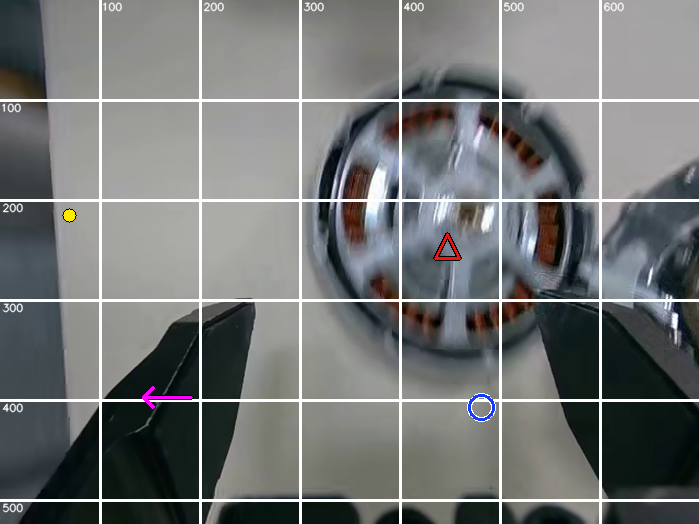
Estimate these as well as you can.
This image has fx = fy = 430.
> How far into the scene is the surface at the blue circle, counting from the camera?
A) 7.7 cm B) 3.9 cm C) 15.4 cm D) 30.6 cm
C
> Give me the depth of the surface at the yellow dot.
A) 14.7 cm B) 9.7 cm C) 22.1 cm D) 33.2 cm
A
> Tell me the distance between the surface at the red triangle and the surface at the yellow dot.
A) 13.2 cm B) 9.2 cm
A
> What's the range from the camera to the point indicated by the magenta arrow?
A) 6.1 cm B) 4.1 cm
A
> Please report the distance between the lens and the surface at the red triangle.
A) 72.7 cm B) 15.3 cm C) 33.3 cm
B
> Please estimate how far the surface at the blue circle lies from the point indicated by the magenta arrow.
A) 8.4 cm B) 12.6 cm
B
